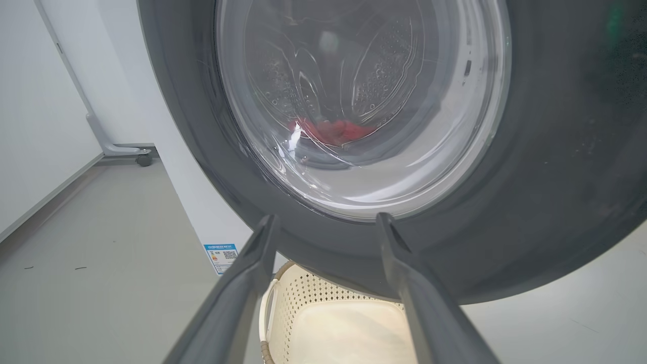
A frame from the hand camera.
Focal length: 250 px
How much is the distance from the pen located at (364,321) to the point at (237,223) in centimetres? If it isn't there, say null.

null

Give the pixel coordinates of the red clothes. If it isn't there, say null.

(335,132)

